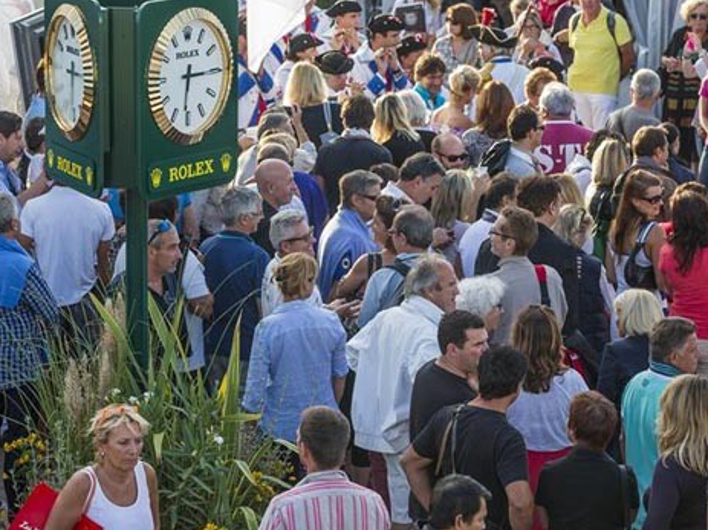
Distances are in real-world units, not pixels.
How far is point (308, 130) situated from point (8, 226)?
6.72 meters

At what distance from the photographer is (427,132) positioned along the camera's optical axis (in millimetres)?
22183

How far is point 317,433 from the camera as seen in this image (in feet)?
37.8

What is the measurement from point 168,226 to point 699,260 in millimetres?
3031

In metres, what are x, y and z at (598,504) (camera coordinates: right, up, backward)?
(0.94, -0.93, -12.79)

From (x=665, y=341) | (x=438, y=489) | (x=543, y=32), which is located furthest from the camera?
(x=543, y=32)

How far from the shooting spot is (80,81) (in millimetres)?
12957

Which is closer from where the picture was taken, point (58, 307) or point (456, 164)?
point (58, 307)

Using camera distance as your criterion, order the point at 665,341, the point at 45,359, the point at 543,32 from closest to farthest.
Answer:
the point at 665,341
the point at 45,359
the point at 543,32

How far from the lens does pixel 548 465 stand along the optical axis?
13.1m

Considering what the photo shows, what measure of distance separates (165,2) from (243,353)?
4.88 meters

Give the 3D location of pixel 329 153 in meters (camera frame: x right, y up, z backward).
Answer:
(-0.16, 0.71, -21.08)

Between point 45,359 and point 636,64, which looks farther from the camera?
point 636,64

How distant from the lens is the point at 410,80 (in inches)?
1145

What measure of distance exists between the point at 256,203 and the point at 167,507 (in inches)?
175

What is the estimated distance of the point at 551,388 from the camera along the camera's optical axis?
1446cm

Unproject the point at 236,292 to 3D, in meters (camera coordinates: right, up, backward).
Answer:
(-0.61, -0.14, -17.25)

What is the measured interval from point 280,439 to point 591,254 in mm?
4315

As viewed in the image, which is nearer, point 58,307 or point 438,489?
point 438,489

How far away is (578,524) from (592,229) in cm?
597

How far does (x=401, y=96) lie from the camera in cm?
2200

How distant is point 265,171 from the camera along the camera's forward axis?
1901 centimetres

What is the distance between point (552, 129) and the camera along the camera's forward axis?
2248cm
